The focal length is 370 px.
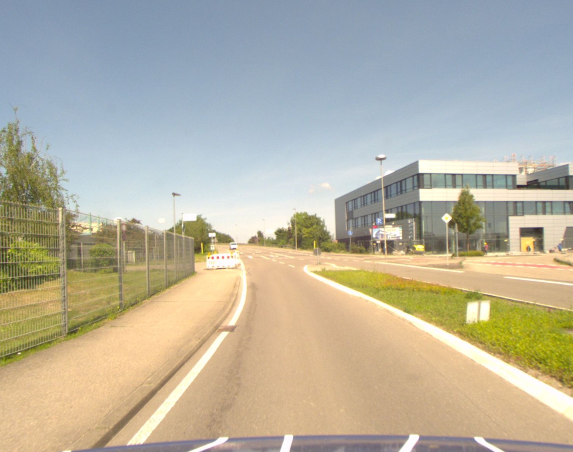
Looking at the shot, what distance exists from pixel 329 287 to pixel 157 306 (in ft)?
22.8

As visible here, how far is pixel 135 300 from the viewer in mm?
11006

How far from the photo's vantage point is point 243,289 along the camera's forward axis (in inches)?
577

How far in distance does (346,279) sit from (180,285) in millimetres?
6969

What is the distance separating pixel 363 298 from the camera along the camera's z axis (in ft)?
36.2

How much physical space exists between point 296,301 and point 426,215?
50.8m

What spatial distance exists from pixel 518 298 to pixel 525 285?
299 cm

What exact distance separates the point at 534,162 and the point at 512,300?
3366 inches

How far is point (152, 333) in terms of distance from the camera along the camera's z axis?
22.3ft

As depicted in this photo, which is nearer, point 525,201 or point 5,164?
point 5,164

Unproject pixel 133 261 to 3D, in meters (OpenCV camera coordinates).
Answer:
(-3.91, 0.92, 9.47)

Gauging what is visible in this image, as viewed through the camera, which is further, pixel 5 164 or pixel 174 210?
pixel 174 210

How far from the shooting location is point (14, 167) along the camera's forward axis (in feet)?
59.6

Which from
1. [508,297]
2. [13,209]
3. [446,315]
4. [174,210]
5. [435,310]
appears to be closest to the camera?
[446,315]

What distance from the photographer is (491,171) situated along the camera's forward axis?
59.6 m

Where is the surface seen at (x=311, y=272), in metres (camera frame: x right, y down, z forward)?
(1.56, 2.83, 22.09)

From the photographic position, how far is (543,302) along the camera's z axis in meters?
9.55

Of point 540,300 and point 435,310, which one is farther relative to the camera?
point 540,300

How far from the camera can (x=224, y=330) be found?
24.9 feet

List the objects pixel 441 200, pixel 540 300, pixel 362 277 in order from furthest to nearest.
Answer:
pixel 441 200, pixel 362 277, pixel 540 300

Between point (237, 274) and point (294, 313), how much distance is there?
13.8m

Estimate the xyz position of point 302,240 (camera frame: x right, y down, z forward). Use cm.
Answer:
(335, 305, 7557)

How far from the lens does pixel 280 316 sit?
29.3ft
